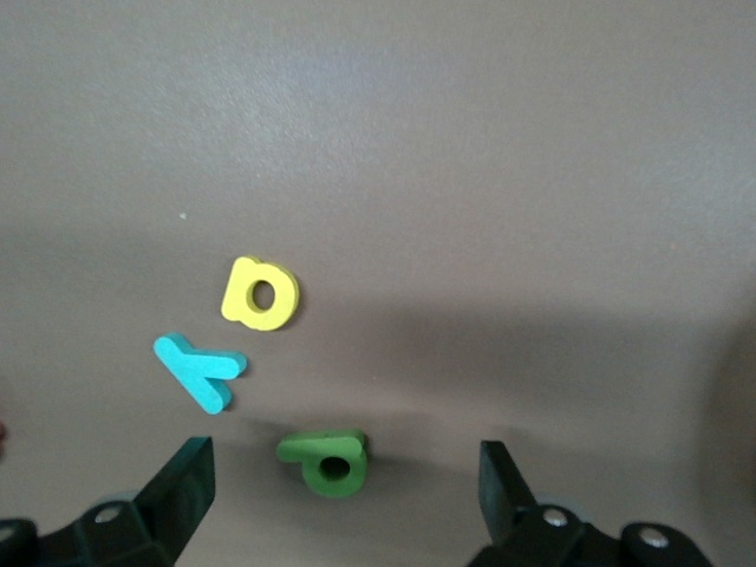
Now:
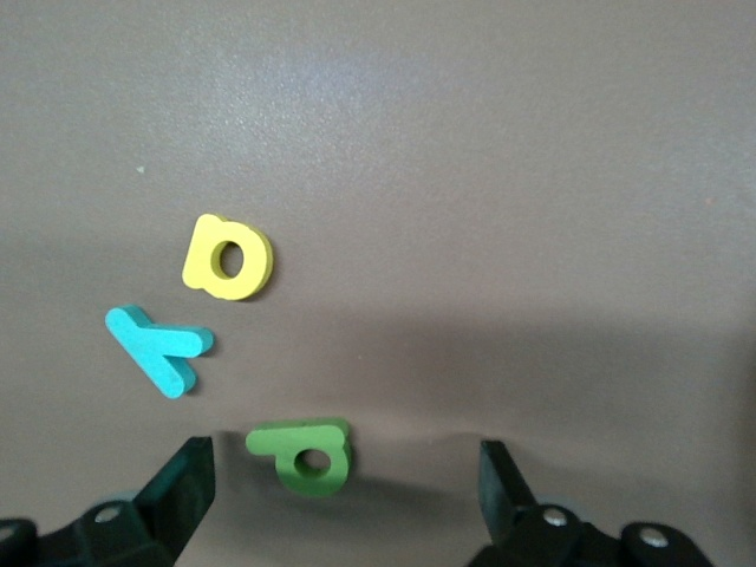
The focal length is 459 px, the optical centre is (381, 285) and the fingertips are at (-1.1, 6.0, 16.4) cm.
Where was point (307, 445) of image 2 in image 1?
[329, 454]
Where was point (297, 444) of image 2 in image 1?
[320, 453]
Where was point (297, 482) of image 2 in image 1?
[320, 485]
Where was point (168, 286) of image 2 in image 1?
[207, 316]
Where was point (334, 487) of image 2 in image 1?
[353, 488]
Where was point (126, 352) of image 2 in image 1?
[172, 375]
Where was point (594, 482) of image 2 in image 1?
[579, 462]
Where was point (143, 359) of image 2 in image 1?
[187, 381]
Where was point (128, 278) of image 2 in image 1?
[171, 309]
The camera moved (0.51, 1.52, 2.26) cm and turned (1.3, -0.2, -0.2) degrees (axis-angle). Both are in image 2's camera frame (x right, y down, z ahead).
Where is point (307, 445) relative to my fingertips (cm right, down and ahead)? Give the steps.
Same point in image 1: (329, 454)
Lens distortion: small
Corrected for the turn = (329, 454) rotated by (-1.3, 0.2, 0.2) degrees = (330, 466)
Parallax in x = 330 − 307 = 23 px
Pixels from centre = 330 − 381 = -51 px
Depth = (focal length × move right − pixels from centre × move ahead) / parallax = (459 × 0.51 − (-51) × 2.26) / 23 = (234.09 − (-115.26)) / 23 = 349.35 / 23 = 15.2 cm
Right of the camera = (x − centre x) × depth / focal length = (307 − 381) × 15.2 / 459 = -2.5 cm
Down from the camera = (y − centre y) × depth / focal length = (445 − 285) × 15.2 / 459 = 5.3 cm
From the fingertips = (right, down, depth) − fingertips = (-2.5, 5.3, 15.2) − (-1.1, 6.0, 16.4) = (-1.4, -0.7, -1.2) cm
If I closed now, would that point be between the fingertips? yes
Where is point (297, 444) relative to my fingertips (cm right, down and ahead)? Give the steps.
Same point in image 1: (320, 453)
Lens distortion: small
Corrected for the turn = (320, 453) rotated by (-1.3, 0.2, 0.2) degrees = (321, 465)
Parallax in x = 321 − 297 = 24 px
Pixels from centre = 321 − 381 = -60 px
Depth = (focal length × move right − pixels from centre × move ahead) / parallax = (459 × 0.51 − (-60) × 2.26) / 24 = (234.09 − (-135.6)) / 24 = 369.69 / 24 = 15.4 cm
Right of the camera = (x − centre x) × depth / focal length = (297 − 381) × 15.4 / 459 = -2.8 cm
Down from the camera = (y − centre y) × depth / focal length = (444 − 285) × 15.4 / 459 = 5.3 cm
From the fingertips = (right, down, depth) − fingertips = (-2.8, 5.3, 15.4) − (-1.1, 6.0, 16.4) = (-1.7, -0.7, -1.0) cm
If I closed now, would that point be between the fingertips? yes
